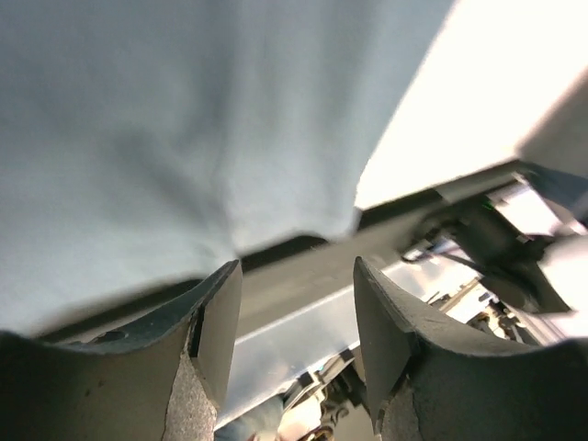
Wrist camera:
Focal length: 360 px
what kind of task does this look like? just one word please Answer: laundry
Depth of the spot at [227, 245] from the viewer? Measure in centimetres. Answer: Close to 22.1cm.
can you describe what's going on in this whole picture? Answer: a blurry, tilted view shows a large piece of blue-grey fabric hanging over a long rail, with two black gripper fingers at the bottom. beyond the rail there's a bright white area and some dark equipment on the right. a cluttered mix of things shows in the background near the bottom.
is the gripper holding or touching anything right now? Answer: no, its fingers look open with nothing held between them.
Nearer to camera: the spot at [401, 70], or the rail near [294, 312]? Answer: The spot at [401, 70].
